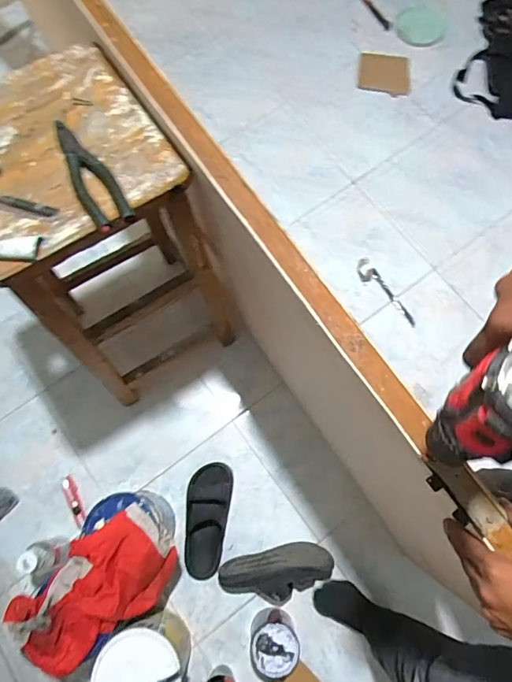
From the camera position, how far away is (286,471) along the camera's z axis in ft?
4.127

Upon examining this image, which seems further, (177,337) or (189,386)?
(177,337)

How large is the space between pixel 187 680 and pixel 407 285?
1227mm

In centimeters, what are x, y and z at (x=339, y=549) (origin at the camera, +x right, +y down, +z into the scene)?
(21.7, 53.9, 118.5)

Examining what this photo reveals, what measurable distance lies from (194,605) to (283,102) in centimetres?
160.2

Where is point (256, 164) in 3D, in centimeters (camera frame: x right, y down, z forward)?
(0.1, -58.8, 153.1)

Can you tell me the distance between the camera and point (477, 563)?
46.1cm

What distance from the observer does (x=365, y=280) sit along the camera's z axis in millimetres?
1432

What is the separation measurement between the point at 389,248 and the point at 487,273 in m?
0.312

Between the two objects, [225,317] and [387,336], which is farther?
[387,336]

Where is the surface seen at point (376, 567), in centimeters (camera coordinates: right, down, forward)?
(30.2, 57.0, 115.3)

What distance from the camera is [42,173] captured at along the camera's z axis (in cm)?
64.6

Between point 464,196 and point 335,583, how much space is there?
1248 mm

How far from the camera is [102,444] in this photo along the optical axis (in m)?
1.284

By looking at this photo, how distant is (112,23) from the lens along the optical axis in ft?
2.204

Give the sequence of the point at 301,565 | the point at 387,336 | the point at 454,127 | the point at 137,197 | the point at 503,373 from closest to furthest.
the point at 503,373
the point at 137,197
the point at 301,565
the point at 387,336
the point at 454,127

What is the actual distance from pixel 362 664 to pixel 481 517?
35.71 inches

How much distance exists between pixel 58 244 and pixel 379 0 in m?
1.840

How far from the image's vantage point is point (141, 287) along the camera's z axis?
140.8 centimetres

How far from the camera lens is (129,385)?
47.00 inches

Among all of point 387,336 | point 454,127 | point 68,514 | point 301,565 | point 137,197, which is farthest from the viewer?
point 454,127

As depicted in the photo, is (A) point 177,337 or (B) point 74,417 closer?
(B) point 74,417

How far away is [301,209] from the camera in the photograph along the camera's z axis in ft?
4.861
